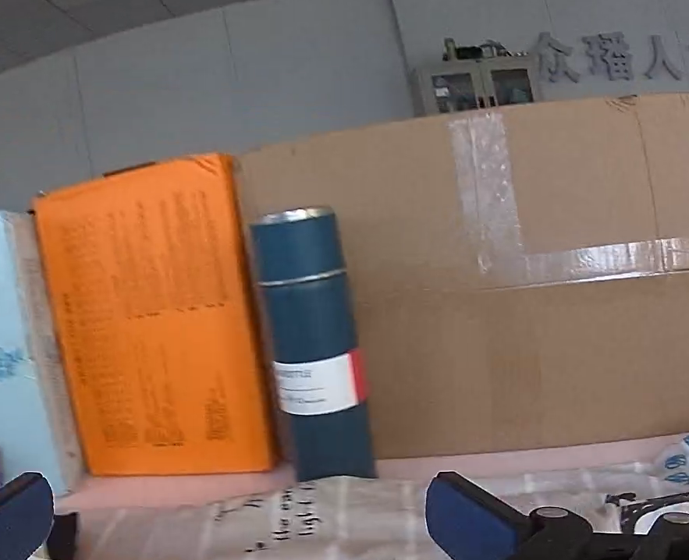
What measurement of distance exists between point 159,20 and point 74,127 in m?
1.005

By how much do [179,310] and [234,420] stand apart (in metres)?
0.109

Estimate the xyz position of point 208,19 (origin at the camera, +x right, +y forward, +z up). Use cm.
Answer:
(-89.5, 382.7, 189.3)

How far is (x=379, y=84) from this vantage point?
3921 millimetres

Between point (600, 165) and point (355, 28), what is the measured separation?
3838 mm

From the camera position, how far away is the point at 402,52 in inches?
153.99

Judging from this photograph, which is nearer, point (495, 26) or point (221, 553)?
point (221, 553)

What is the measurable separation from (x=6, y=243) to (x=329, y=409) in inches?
12.38

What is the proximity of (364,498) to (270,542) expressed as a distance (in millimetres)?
73

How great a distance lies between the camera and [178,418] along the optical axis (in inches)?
19.93

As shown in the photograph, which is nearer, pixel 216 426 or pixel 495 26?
pixel 216 426

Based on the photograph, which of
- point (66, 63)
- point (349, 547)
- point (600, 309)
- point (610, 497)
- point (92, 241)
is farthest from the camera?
point (66, 63)

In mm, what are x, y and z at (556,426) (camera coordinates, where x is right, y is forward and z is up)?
(184, 463, -118)

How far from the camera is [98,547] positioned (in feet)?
1.228

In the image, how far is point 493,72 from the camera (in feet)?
11.829

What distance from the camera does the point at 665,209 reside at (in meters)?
0.421

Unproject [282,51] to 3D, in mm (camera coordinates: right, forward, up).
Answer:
(-379, 3873, 1604)

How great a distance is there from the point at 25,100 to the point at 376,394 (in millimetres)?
4310

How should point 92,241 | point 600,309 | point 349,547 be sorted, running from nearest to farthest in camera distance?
point 349,547, point 600,309, point 92,241

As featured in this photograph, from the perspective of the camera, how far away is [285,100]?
390.5 centimetres

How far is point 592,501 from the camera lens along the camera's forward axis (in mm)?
349

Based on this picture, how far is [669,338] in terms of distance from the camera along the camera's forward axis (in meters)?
0.431
